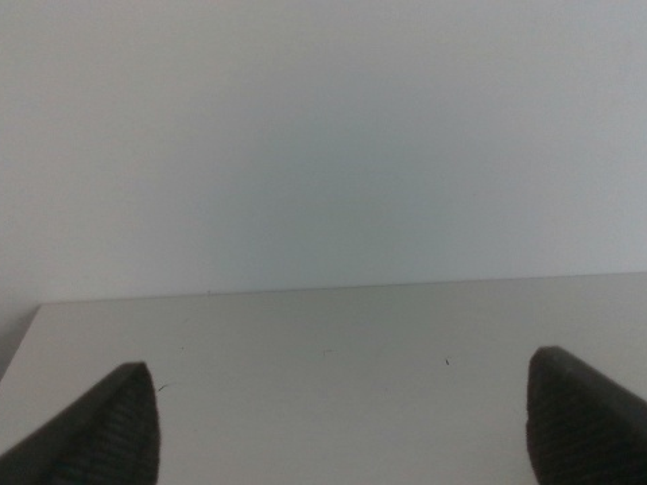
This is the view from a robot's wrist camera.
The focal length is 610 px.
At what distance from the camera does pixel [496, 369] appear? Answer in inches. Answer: ~21.9 inches
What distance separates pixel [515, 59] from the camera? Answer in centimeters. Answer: ~59.2 centimeters
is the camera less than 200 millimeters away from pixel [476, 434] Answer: No
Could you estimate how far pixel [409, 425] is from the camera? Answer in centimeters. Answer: ~49.0 centimeters
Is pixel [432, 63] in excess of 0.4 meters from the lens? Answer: Yes
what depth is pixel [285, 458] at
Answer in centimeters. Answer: ~45.8 centimeters
